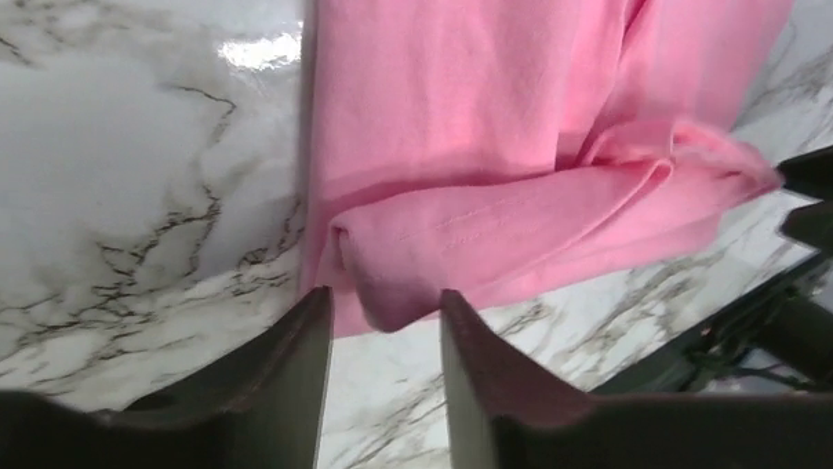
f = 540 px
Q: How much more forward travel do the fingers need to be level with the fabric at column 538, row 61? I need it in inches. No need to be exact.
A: 2 in.
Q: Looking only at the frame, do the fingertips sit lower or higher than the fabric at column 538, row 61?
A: Lower.
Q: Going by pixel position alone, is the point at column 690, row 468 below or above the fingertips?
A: Below.
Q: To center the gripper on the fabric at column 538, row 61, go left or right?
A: Right.
